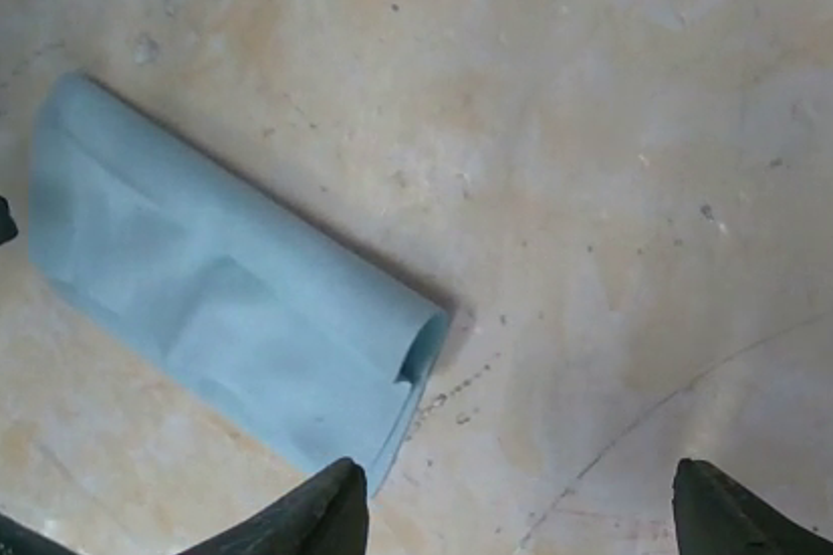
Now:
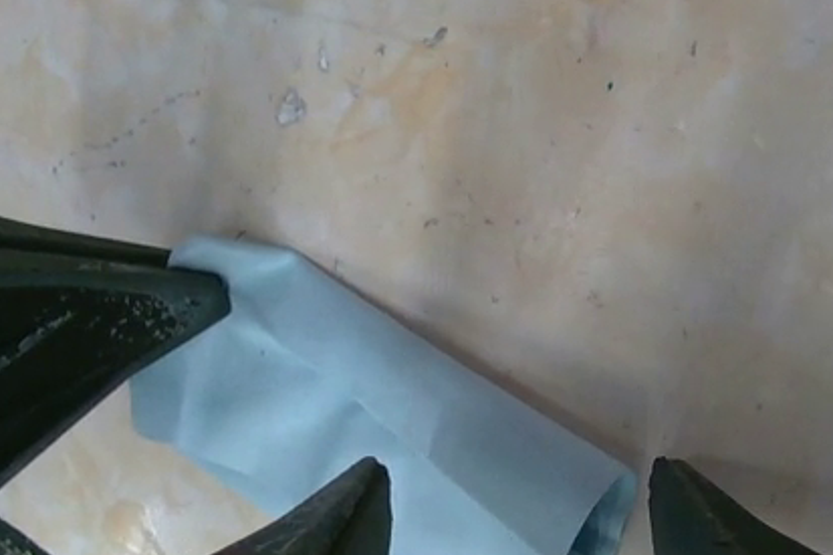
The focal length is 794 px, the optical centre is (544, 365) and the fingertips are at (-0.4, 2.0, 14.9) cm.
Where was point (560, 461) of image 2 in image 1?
[390, 301]
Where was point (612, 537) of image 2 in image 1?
[425, 366]
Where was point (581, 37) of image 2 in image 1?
out of view
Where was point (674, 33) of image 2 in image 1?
out of view
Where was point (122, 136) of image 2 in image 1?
out of view
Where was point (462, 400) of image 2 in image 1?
[316, 256]
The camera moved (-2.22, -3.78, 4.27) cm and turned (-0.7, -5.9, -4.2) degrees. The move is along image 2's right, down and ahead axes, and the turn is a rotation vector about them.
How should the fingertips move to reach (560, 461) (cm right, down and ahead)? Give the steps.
In image 1: (390, 301)
Lens distortion: small
Without the rotation = (390, 301) rotated by (0.7, 5.9, 4.2) degrees = (479, 284)
Disparity in y = 284 - 461 = -177 px
Pixels from centre = 284 - 365 = -81 px
Depth = (focal length * move down - pixels from centre * move ahead) / disparity = (794 * (-3.78) - (-81) * 4.27) / (-177) = (-3001.32 - (-345.87)) / (-177) = -2655.45 / (-177) = 15.0 cm
Right of the camera = (x - centre x) * depth / focal length = (560 - 544) * 15.0 / 794 = 0.3 cm
Down from the camera = (y - centre y) * depth / focal length = (461 - 365) * 15.0 / 794 = 1.8 cm
Offset = (right, down, depth) - fingertips = (0.3, 1.8, 15.0) - (-0.4, 2.0, 14.9) = (0.7, -0.2, 0.1) cm
Between the fingers? yes
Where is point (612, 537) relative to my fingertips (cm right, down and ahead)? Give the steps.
In image 1: (425, 366)
Lens distortion: small
Without the rotation = (425, 366) rotated by (0.7, 5.9, 4.2) degrees = (508, 351)
Disparity in y = 351 - 537 = -186 px
Pixels from centre = 351 - 365 = -14 px
Depth = (focal length * move down - pixels from centre * move ahead) / disparity = (794 * (-3.78) - (-14) * 4.27) / (-186) = (-3001.32 - (-59.78)) / (-186) = -2941.54 / (-186) = 15.8 cm
Right of the camera = (x - centre x) * depth / focal length = (612 - 544) * 15.8 / 794 = 1.4 cm
Down from the camera = (y - centre y) * depth / focal length = (537 - 365) * 15.8 / 794 = 3.4 cm
Offset = (right, down, depth) - fingertips = (1.4, 3.4, 15.8) - (-0.4, 2.0, 14.9) = (1.8, 1.4, 0.9) cm
Between the fingers? maybe
